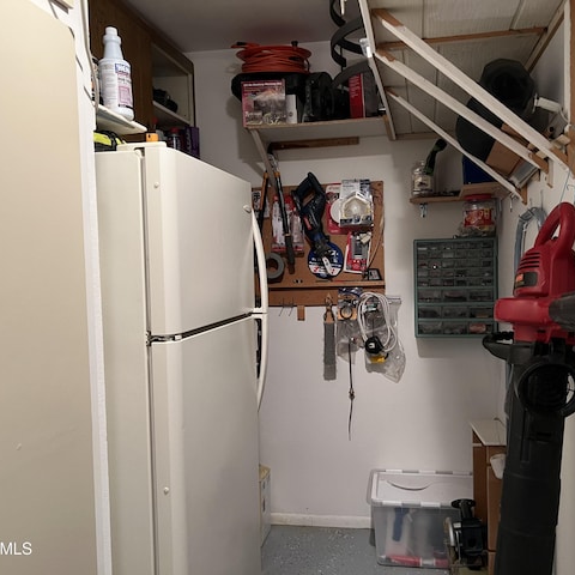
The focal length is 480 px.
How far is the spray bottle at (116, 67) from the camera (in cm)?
131.5
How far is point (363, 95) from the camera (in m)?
2.29
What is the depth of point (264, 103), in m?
2.32
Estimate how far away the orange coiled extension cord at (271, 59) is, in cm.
230.1
